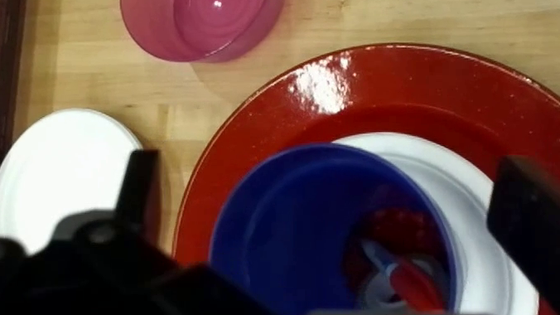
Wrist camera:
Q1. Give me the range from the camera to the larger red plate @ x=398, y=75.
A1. 35.5 cm

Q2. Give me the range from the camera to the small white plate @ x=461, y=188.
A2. 34.4 cm

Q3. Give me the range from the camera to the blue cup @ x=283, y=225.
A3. 26.7 cm

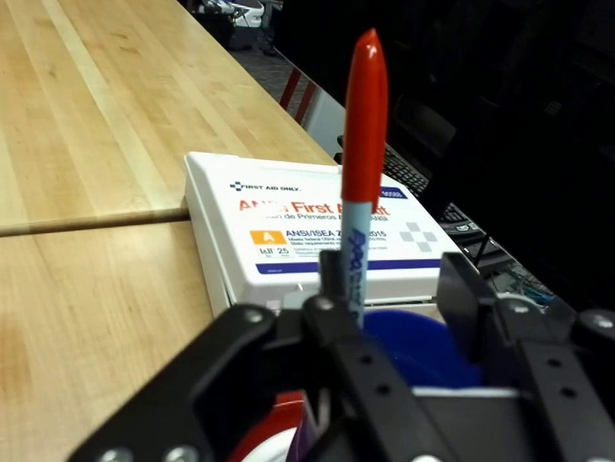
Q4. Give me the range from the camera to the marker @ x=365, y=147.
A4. 14.8 cm

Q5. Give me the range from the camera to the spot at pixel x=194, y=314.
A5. 37.0 cm

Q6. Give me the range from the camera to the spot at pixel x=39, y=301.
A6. 33.4 cm

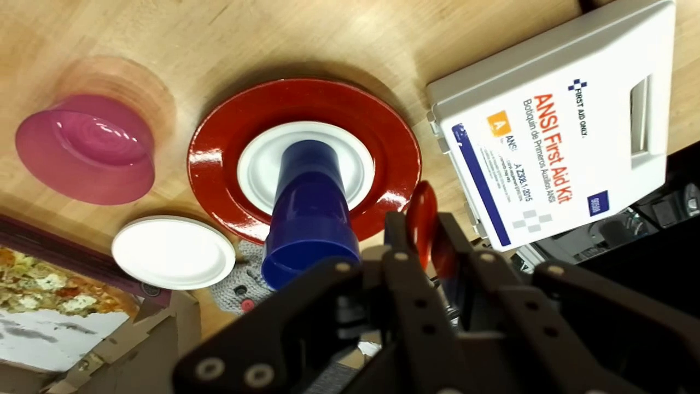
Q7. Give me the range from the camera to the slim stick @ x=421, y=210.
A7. 15.6 cm

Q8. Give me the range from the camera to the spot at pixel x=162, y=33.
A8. 34.3 cm

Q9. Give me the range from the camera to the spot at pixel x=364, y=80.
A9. 39.2 cm

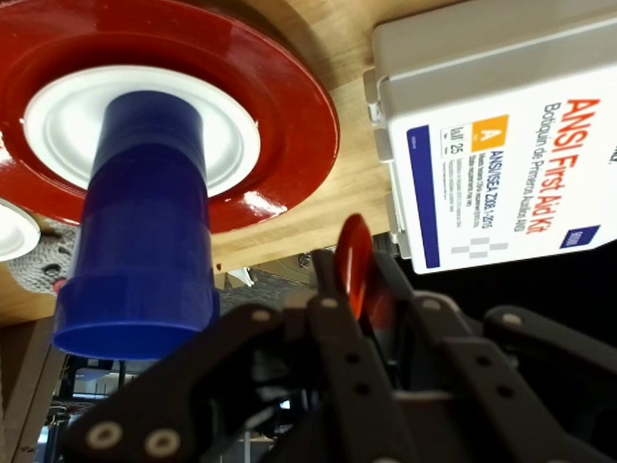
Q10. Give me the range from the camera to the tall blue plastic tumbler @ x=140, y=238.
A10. 23.0 cm

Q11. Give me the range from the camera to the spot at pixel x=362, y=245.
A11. 16.1 cm

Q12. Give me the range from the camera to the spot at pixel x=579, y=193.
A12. 30.1 cm

